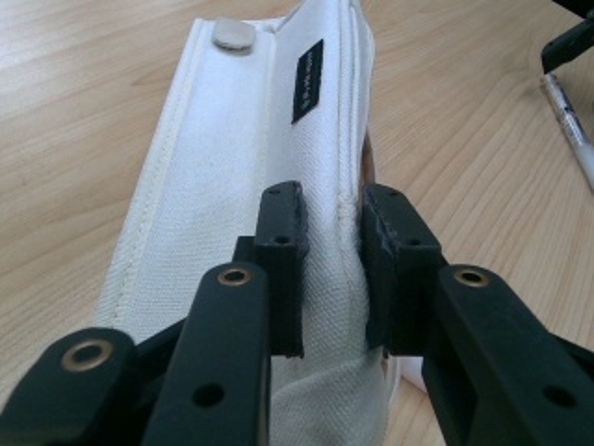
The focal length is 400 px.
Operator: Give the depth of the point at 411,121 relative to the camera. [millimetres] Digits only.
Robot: 275
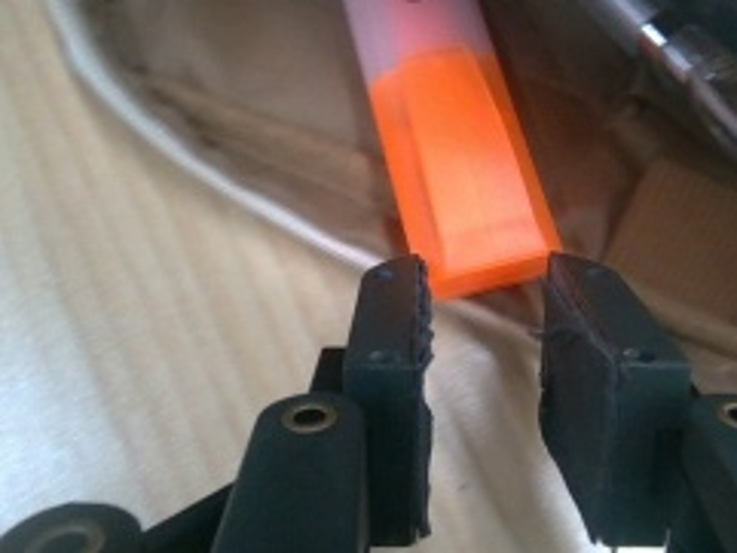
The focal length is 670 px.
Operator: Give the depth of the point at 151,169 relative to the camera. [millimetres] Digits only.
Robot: 140
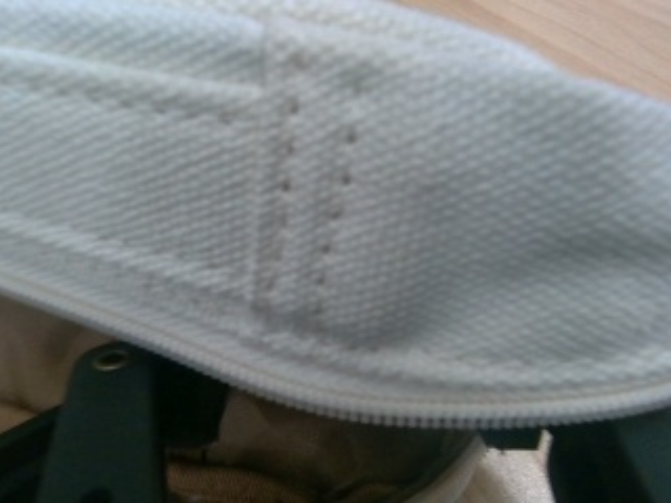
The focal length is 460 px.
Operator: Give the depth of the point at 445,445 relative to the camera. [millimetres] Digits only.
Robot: 92
